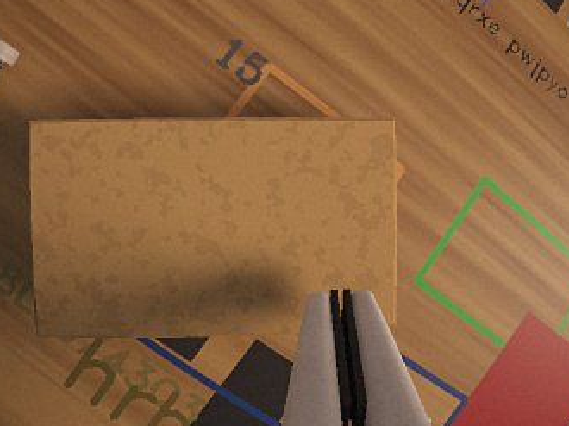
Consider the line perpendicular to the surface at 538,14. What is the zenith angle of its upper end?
0°
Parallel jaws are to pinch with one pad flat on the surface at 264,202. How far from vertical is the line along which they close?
0°
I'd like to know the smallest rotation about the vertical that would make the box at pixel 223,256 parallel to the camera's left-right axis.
1°
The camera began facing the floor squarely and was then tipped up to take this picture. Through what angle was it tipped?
9°
